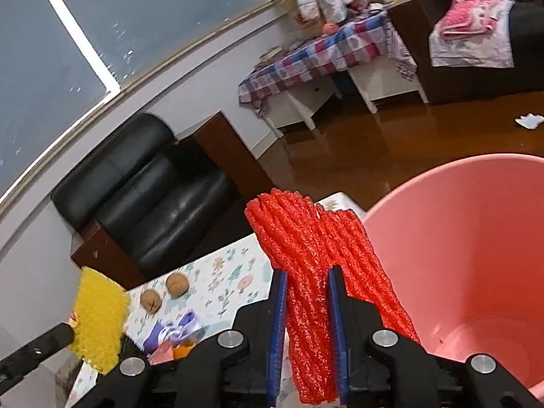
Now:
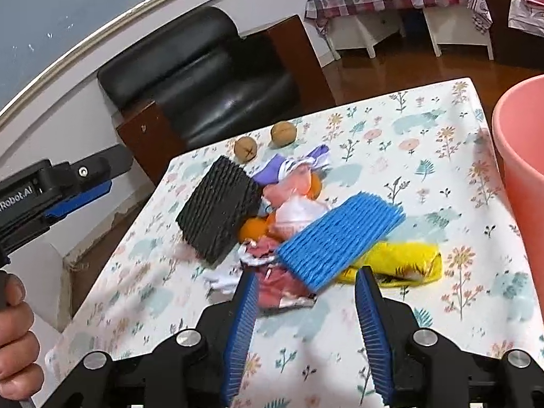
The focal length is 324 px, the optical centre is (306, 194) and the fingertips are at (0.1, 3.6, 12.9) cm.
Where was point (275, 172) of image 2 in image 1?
[156, 340]
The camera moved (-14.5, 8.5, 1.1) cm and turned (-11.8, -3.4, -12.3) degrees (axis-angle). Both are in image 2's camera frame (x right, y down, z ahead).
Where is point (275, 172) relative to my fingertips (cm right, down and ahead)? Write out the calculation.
In image 1: (156, 340)
Lens distortion: too large to triangulate
Depth ≈ 33.7 cm
Right of the camera = (x - centre x) × depth / focal length = (275 - 306) × 33.7 / 324 = -3.2 cm
Down from the camera = (y - centre y) × depth / focal length = (172 - 194) × 33.7 / 324 = -2.3 cm
Offset = (right, down, depth) - fingertips = (-3.2, -2.3, 33.7) - (0.1, 3.6, 12.9) = (-3.3, -5.9, 20.8) cm
Would closing now pinch that exact spot? no
